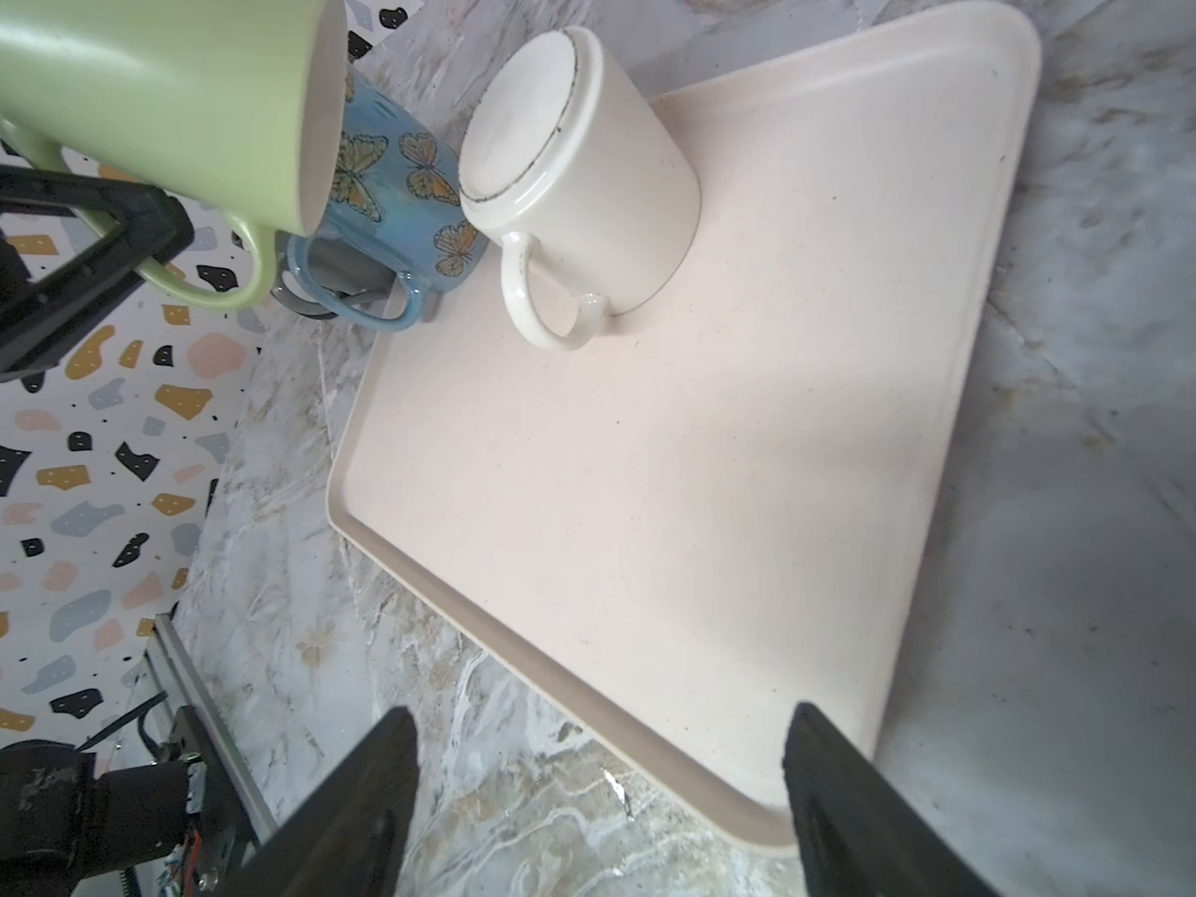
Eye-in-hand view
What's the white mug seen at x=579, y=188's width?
Maybe 82 millimetres.
